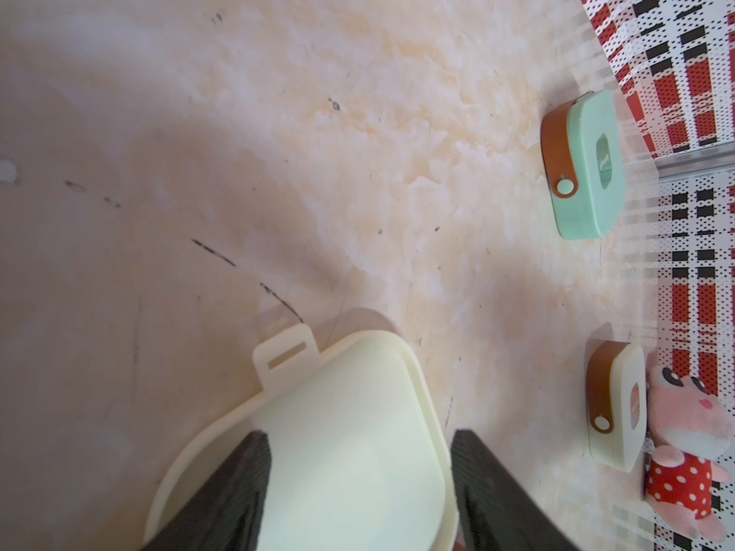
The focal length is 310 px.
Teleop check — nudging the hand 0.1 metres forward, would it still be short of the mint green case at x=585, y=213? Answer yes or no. yes
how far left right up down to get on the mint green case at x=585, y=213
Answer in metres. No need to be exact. right by 0.18 / up by 0.02
